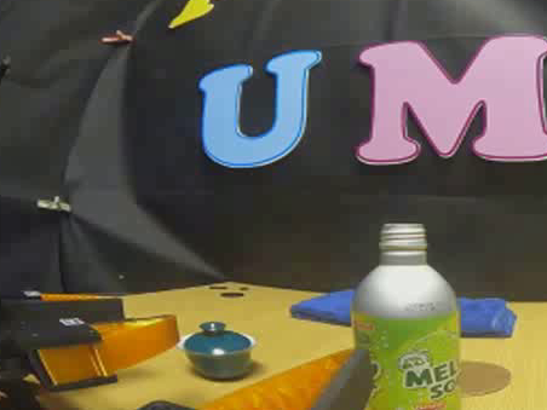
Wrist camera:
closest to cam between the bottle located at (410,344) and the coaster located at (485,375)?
the bottle

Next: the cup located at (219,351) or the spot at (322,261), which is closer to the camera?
the cup located at (219,351)

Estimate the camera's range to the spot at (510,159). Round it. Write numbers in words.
fifty centimetres

